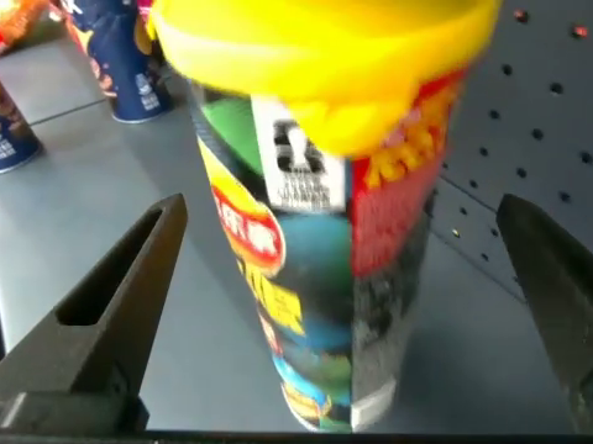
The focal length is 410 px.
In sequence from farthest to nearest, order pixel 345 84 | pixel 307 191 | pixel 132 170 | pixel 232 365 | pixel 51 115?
pixel 51 115, pixel 132 170, pixel 232 365, pixel 307 191, pixel 345 84

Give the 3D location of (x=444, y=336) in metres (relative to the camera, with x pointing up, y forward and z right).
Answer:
(-0.071, 0.249, 0.092)

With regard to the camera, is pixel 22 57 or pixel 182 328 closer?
pixel 182 328

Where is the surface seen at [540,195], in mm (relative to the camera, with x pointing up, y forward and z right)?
(14, 215, 132)

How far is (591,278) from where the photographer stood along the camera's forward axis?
0.086 meters

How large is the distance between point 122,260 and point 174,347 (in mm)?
174

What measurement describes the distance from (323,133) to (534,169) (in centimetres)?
18.4

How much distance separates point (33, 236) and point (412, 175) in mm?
332

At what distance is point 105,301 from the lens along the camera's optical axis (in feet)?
0.295

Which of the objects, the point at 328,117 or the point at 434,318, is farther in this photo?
the point at 434,318

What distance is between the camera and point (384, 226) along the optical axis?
0.321ft

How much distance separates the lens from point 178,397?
0.233 m

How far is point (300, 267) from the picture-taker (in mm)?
106

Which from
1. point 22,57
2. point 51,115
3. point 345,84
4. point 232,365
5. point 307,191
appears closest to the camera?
point 345,84

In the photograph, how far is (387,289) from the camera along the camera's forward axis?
0.391ft

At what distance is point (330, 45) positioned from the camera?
0.210ft

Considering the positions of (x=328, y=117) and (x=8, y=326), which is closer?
(x=328, y=117)

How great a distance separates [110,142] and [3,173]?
9.7cm

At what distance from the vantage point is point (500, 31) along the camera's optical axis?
19.4 cm

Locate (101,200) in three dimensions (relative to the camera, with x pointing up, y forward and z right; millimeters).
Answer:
(18, 355, -164)

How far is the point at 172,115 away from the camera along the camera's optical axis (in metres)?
0.449

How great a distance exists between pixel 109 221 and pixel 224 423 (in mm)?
193

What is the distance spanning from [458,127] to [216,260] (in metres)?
0.187
